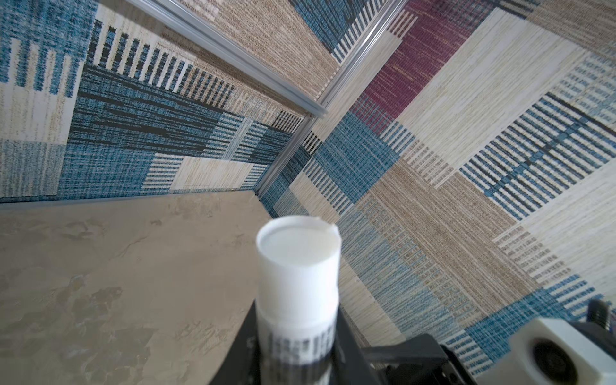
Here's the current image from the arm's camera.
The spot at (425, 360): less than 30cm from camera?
Yes.
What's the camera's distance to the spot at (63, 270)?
33.5cm.
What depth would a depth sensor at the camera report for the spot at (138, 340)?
33.5cm.
